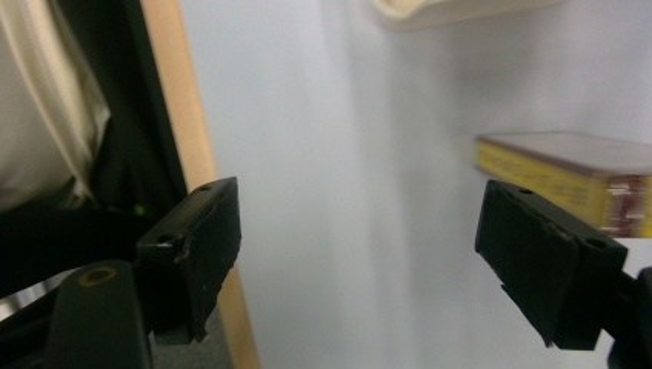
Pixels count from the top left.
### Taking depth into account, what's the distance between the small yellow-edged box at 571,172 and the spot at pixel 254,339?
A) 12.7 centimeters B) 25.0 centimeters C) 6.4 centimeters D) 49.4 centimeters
B)

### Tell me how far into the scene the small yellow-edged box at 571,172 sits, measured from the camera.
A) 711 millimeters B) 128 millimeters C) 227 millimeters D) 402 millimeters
B)

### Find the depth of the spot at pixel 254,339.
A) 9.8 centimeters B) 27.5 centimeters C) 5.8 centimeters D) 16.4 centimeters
B)

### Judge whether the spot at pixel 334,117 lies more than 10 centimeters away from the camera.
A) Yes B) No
A)

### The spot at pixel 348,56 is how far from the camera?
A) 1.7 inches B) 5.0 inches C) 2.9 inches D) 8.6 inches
D)

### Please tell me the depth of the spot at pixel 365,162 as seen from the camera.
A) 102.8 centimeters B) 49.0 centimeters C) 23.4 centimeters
C)

